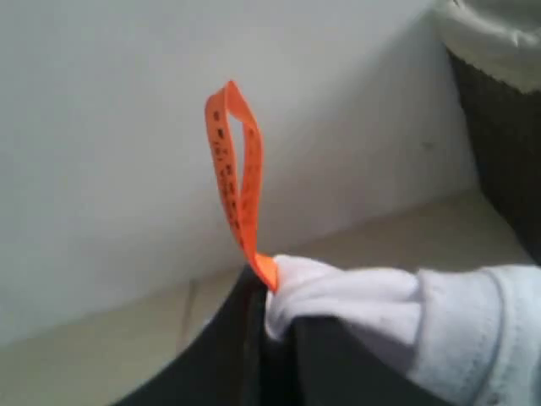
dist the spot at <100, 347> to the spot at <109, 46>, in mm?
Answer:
About 533 millimetres, straight-line.
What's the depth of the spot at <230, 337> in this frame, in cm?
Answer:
About 7.9 centimetres.
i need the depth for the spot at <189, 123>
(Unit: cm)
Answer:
About 64.0 centimetres.
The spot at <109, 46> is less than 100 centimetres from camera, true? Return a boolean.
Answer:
true
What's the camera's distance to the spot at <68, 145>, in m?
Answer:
0.645 metres.
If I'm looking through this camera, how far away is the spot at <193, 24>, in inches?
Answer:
About 21.9 inches.
